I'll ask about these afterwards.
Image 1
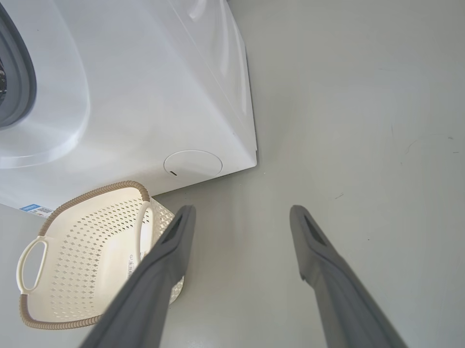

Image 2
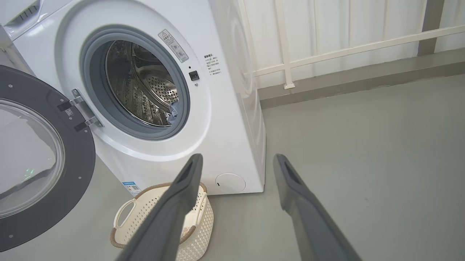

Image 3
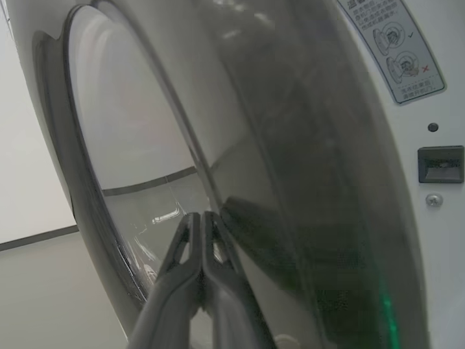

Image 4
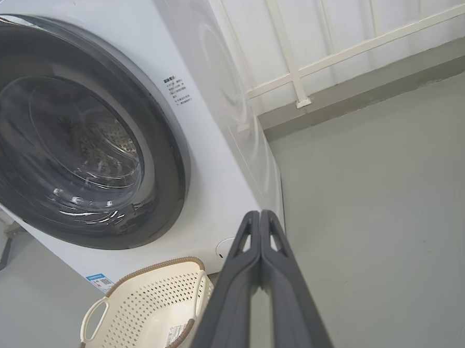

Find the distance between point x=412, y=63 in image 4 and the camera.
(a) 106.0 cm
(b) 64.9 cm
(a) 106.0 cm
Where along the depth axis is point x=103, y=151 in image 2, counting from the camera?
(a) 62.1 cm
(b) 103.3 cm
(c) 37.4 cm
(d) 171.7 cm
(a) 62.1 cm
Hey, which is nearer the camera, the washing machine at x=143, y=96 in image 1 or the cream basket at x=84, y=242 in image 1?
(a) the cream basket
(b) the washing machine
(b) the washing machine
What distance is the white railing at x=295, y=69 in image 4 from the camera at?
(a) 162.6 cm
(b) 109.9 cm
(b) 109.9 cm
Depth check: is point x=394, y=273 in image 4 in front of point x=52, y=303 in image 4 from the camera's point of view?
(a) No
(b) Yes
(b) Yes
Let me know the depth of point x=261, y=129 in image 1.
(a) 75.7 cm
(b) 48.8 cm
(b) 48.8 cm
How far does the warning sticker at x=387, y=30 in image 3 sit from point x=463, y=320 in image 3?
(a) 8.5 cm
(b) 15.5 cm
(b) 15.5 cm
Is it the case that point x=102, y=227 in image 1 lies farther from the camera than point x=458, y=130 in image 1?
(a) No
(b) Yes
(b) Yes
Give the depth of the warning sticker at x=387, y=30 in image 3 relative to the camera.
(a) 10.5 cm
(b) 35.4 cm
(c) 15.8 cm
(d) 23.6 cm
(c) 15.8 cm
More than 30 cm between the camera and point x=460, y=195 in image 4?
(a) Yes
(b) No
(a) Yes
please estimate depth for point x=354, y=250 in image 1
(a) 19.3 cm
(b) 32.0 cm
(b) 32.0 cm
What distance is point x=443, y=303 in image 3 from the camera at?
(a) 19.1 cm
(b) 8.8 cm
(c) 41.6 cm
(a) 19.1 cm
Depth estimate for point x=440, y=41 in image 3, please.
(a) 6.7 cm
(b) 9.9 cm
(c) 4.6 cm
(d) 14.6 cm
(d) 14.6 cm
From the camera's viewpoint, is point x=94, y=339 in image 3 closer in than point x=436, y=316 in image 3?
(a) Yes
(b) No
(b) No
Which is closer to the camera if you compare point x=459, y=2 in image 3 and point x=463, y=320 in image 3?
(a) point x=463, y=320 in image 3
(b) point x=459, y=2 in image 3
(b) point x=459, y=2 in image 3
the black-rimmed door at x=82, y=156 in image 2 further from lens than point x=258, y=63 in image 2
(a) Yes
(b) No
(b) No
